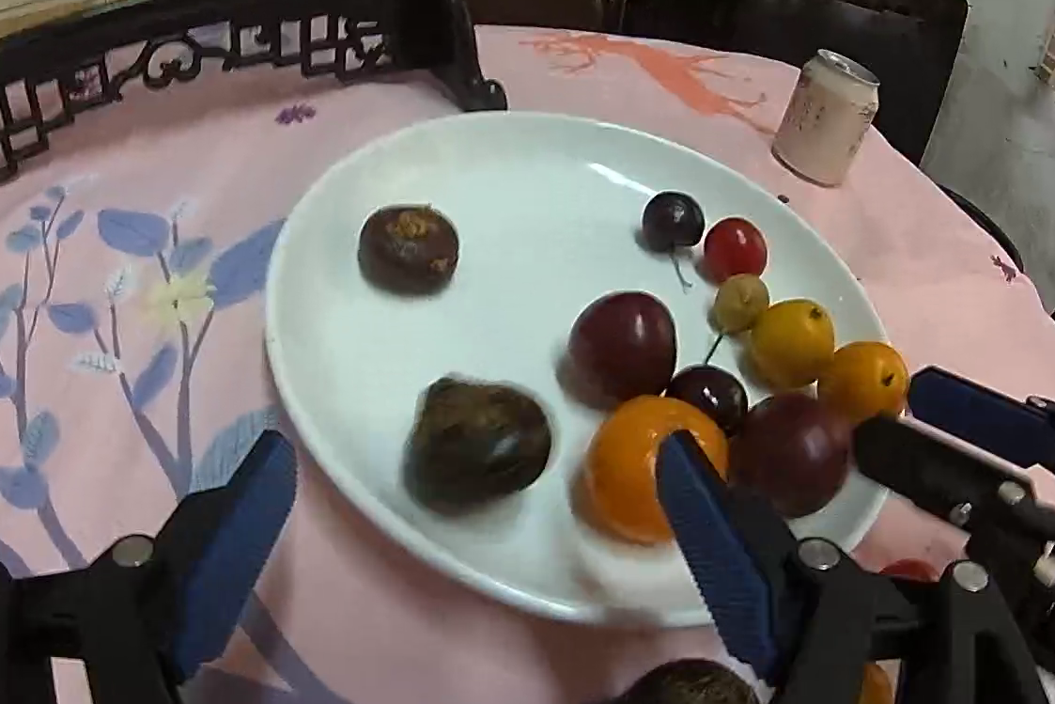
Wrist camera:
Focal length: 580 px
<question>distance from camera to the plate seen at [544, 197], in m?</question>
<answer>~0.287 metres</answer>
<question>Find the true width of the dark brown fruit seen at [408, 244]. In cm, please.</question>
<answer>~3.9 centimetres</answer>
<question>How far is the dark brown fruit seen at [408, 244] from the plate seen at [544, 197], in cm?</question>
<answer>~9.4 centimetres</answer>
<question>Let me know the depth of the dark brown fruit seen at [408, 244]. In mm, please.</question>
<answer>~221 millimetres</answer>
